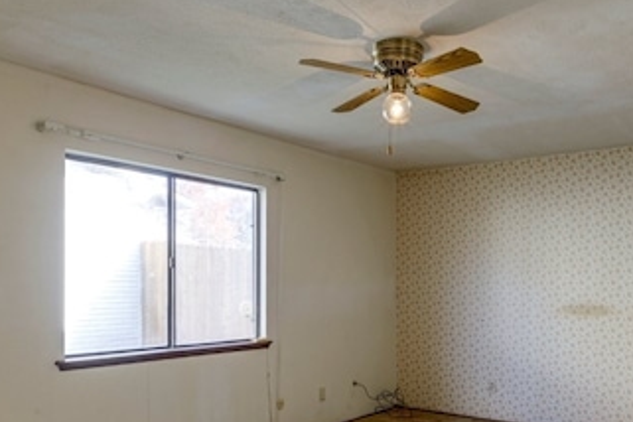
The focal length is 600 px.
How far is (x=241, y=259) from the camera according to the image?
475 cm

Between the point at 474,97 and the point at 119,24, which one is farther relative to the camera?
the point at 474,97

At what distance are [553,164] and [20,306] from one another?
4177 millimetres

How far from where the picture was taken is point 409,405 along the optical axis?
5.91m

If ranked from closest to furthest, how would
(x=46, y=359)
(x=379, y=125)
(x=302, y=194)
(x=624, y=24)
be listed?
1. (x=624, y=24)
2. (x=46, y=359)
3. (x=379, y=125)
4. (x=302, y=194)

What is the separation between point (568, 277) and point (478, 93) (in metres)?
2.25

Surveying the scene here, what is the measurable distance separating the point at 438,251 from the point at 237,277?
2.15 metres

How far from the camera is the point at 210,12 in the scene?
271 centimetres

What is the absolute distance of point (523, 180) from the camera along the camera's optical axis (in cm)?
533

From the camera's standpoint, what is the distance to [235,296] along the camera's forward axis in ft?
15.4

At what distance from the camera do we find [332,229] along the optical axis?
544 centimetres

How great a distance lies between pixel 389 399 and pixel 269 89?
3568mm

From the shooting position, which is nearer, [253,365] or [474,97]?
[474,97]

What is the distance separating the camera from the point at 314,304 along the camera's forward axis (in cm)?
519

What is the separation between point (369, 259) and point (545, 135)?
212 centimetres

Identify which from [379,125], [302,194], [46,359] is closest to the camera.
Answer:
[46,359]

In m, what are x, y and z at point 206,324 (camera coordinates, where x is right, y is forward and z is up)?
(-0.79, 4.43, -0.84)

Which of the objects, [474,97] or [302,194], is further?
[302,194]

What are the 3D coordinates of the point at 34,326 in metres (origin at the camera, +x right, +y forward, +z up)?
(-1.52, 3.48, -0.65)

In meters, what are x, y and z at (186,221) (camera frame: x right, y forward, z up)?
(-0.89, 4.37, -0.10)

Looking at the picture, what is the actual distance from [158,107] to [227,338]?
1.70m

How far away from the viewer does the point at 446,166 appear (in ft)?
19.1

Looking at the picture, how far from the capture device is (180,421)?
13.4 feet
